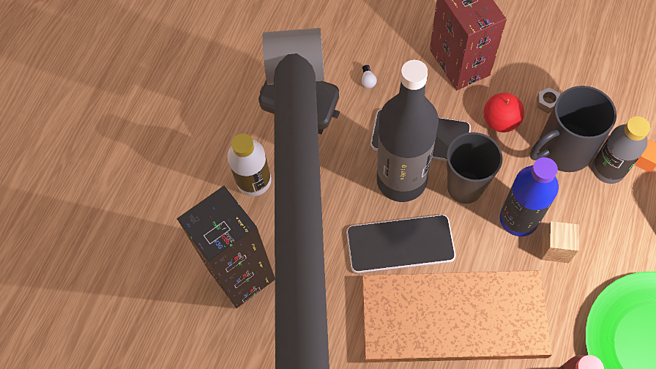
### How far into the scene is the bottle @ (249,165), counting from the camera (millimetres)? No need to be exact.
1059 mm

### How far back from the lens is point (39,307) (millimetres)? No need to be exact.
1087 mm

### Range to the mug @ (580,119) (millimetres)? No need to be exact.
1146 mm

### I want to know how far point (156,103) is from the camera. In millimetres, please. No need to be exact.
1216 mm

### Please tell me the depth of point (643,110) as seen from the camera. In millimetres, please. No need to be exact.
1176 mm

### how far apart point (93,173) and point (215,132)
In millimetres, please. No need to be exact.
197 mm

